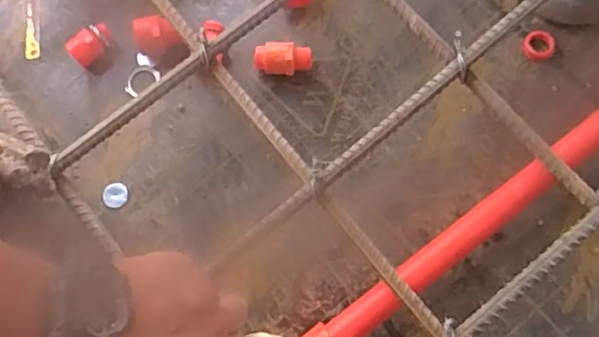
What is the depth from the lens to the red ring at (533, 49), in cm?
56.0
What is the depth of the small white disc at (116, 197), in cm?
54.7
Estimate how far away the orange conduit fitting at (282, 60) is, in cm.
56.1
